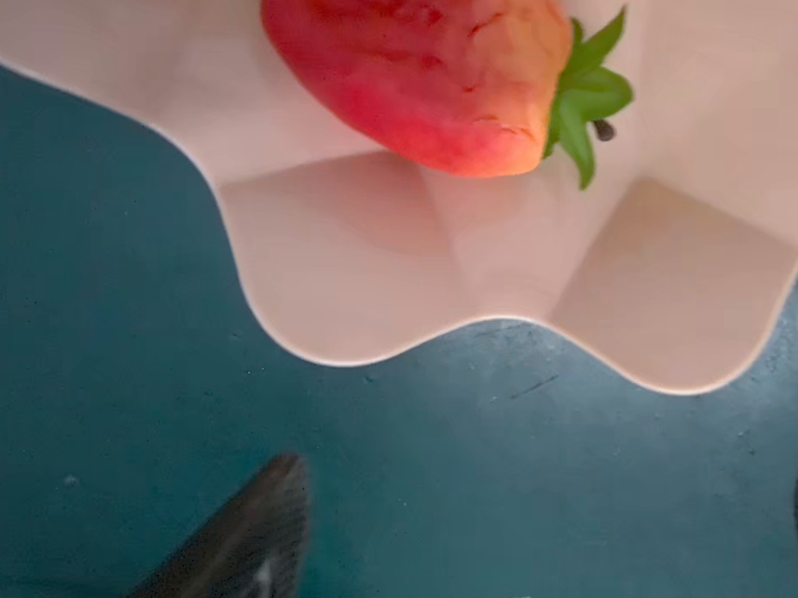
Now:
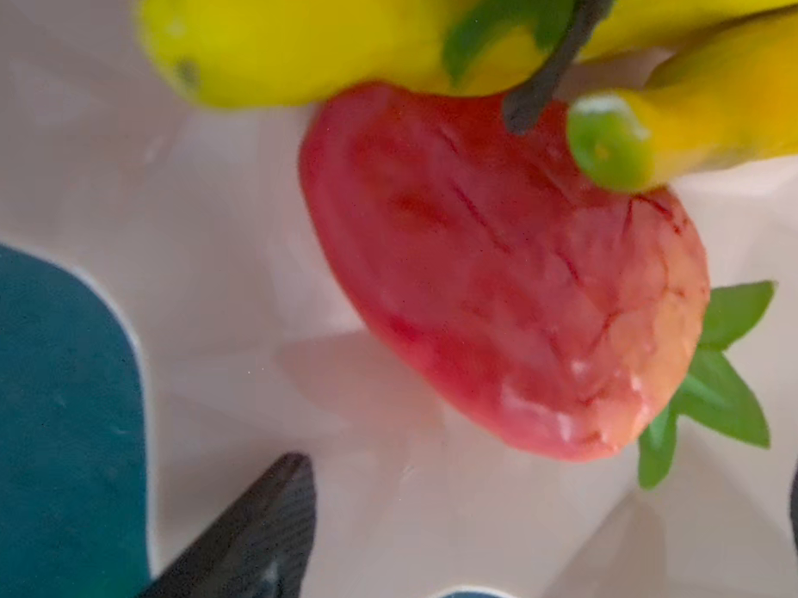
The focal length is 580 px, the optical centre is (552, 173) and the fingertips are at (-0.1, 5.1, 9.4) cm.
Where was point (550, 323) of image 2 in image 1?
[430, 51]
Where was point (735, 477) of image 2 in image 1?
[692, 193]
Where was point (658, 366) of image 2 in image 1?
[523, 61]
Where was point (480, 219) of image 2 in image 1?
[369, 4]
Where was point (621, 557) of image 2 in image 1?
[613, 272]
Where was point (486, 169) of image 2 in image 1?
out of view
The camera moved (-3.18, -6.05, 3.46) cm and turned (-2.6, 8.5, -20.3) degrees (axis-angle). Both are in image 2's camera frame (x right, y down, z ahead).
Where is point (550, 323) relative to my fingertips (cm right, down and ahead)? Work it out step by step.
Match in image 1: (430, 51)
Lens distortion: small
With the camera's turn undone = (430, 51) rotated by (2.6, -8.5, 20.3) degrees = (395, -34)
Disparity in y = -34 − 323 = -357 px
Pixels from centre = -34 − 173 = -207 px
Depth = (focal length × move down − pixels from centre × move ahead) ÷ disparity = (580 × (-6.05) − (-207) × 3.46) ÷ (-357) = (-3509 − (-716.22)) ÷ (-357) = -2792.78 ÷ (-357) = 7.8 cm
Right of the camera = (x − centre x) × depth ÷ focal length = (550 − 552) × 7.8 ÷ 580 = 0.0 cm
Down from the camera = (y − centre y) × depth ÷ focal length = (323 − 173) × 7.8 ÷ 580 = 2.0 cm
Offset = (right, down, depth) − fingertips = (0.0, 2.0, 7.8) − (-0.1, 5.1, 9.4) = (0.1, -3.1, -1.6) cm
Between the fingers? no
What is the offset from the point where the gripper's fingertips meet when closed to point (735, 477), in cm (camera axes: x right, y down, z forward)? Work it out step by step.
Match in image 1: (692, 193)
Lens distortion: small
With the camera's turn undone = (692, 193) rotated by (2.6, -8.5, 20.3) degrees = (594, 198)
Disparity in y = 198 − 477 = -279 px
Pixels from centre = 198 − 173 = 25 px
Depth = (focal length × move down − pixels from centre × move ahead) ÷ disparity = (580 × (-6.05) − 25 × 3.46) ÷ (-279) = (-3509 − 86.5) ÷ (-279) = -3595.5 ÷ (-279) = 12.9 cm
Right of the camera ≈ 4.1 cm
Down from the camera ≈ 6.3 cm
Offset = (right, down, depth) − fingertips = (4.1, 6.3, 12.9) − (-0.1, 5.1, 9.4) = (4.2, 1.2, 3.5) cm
Between the fingers? no
